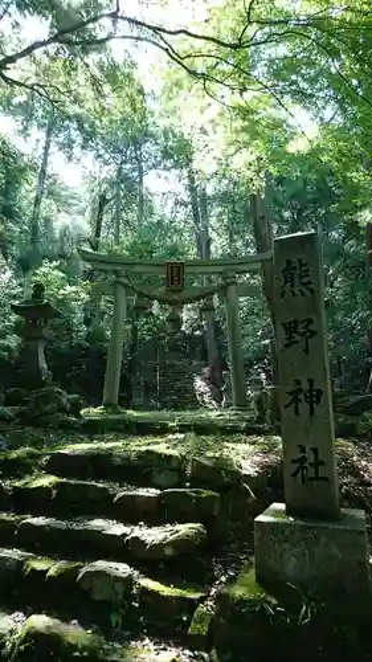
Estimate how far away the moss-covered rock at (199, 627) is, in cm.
256.6
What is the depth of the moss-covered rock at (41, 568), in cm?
307.8
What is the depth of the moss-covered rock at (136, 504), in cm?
353.9
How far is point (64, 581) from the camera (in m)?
2.97
